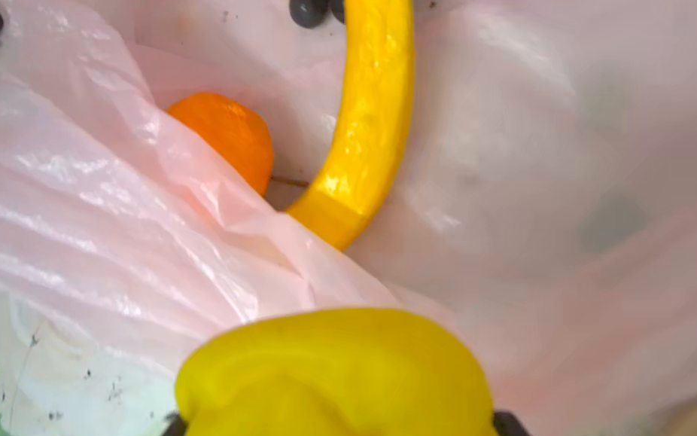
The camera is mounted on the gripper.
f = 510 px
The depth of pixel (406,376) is eight centimetres.
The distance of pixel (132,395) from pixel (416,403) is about twenty-one centimetres.
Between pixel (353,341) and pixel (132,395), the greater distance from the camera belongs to pixel (132,395).
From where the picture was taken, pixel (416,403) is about eight centimetres away.
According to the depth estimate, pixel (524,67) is twenty-one centimetres from the camera.
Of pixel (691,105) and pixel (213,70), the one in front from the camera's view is pixel (691,105).
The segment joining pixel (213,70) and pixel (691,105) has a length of twenty-one centimetres.
